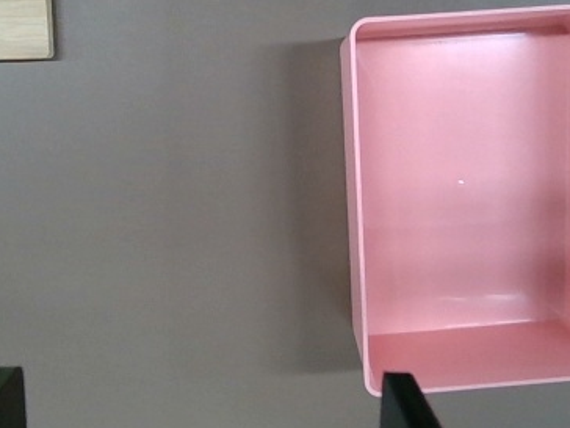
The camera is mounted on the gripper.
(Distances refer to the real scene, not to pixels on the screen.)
Calculate the distance from point column 365, row 196 to point column 188, row 188.

174 millimetres

How far does point column 514, row 394 lie from the point of view of this shot?

669 millimetres

What's the camera's distance to point column 404, row 207?

609 millimetres

How far does the camera sit from point column 365, row 196?

602 millimetres

Depth estimate for point column 160, row 160, please.

581 millimetres

From the camera, how far is point column 534, row 206?

620 millimetres

How much distance separates the camera from point column 252, row 14?

556 millimetres

So how far away from us is point column 188, row 188 in this picture?

589 millimetres

